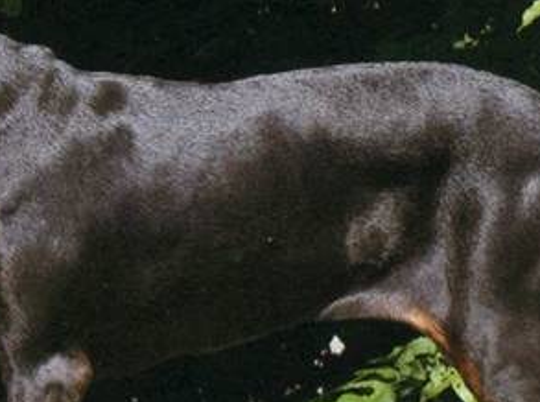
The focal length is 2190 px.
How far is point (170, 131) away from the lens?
18.1ft

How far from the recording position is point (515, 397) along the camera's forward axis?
5428mm

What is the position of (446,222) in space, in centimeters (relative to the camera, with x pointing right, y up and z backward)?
(44, -5, -554)

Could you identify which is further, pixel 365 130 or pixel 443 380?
pixel 443 380

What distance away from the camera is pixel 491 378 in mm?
5442

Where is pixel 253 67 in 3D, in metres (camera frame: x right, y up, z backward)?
(-0.08, 0.60, -9.98)

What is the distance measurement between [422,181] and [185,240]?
618 millimetres

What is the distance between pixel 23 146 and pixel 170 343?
655 millimetres

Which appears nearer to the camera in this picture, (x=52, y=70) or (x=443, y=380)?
(x=52, y=70)

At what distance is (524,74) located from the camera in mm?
9078

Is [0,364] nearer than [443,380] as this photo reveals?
Yes

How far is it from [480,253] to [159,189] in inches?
32.0

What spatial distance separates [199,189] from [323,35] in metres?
4.66

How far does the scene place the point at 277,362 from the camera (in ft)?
32.8

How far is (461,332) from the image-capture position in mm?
5493

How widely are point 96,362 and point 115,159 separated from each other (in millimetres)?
519

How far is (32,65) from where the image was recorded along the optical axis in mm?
5510

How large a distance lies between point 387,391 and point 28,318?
353 cm

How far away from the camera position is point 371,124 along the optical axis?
18.2ft

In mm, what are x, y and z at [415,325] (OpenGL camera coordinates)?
(370, -317, -5608)

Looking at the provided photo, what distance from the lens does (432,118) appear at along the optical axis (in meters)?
5.55
